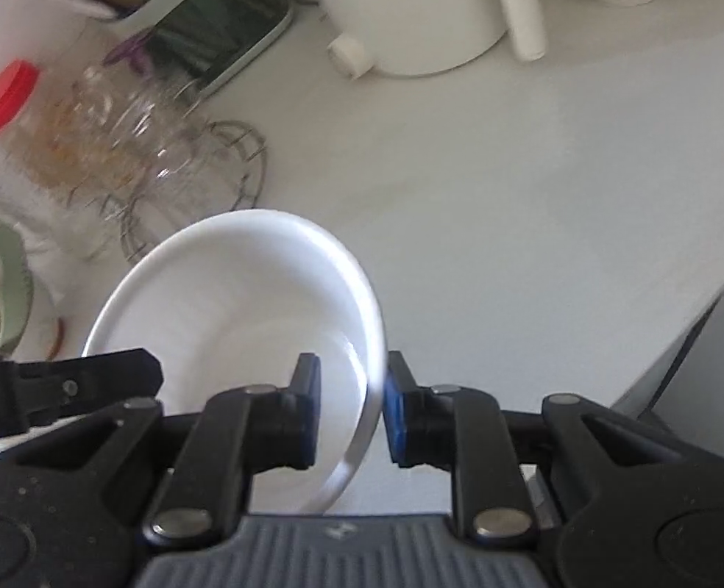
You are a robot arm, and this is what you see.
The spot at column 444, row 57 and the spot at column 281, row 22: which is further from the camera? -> The spot at column 281, row 22.
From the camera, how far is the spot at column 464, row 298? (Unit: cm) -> Around 35.3 centimeters.
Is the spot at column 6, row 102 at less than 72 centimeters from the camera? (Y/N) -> Y.
